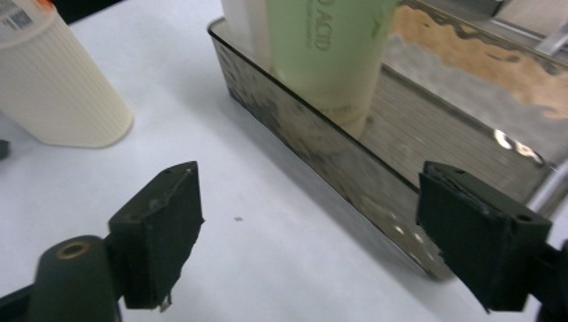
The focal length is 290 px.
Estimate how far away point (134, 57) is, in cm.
35.1
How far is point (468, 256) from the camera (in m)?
0.075
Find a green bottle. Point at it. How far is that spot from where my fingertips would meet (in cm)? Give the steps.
Where the fingertips would meet: pixel (306, 177), depth ≈ 11.2 cm
Green bottle: pixel (328, 32), depth ≈ 15.2 cm
Ahead = object depth − fingertip depth = 15.2 − 11.2 = 4.0 cm
Right of the fingertips ≈ 1.5 cm
Down from the fingertips ≈ -7.3 cm
Straight-line distance = √(ahead² + right² + down²) = √(4.0² + 1.5² + (-7.3)²) = 8.5 cm
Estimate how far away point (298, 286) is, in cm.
20.3
